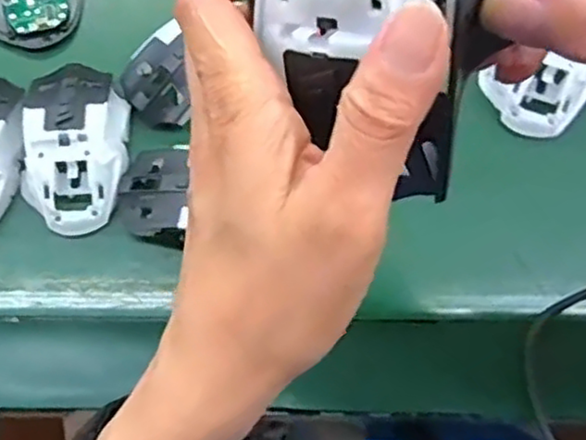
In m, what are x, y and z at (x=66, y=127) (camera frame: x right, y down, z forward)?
(-0.141, -0.058, 0.404)

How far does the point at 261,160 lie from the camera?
0.594 ft

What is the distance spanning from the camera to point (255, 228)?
18.0 cm

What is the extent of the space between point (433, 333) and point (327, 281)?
0.875ft

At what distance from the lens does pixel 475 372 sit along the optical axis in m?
0.425

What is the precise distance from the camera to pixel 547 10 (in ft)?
0.604

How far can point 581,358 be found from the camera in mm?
427

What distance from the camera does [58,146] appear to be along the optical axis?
404 mm

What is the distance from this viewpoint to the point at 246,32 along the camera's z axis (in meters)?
0.197

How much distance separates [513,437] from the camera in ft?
1.487

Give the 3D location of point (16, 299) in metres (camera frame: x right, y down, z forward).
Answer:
(-0.171, 0.048, 0.404)

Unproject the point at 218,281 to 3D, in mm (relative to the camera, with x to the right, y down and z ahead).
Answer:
(-21, 16, 186)

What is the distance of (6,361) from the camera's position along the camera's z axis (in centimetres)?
39.2

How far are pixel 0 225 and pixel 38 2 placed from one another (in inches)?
6.64
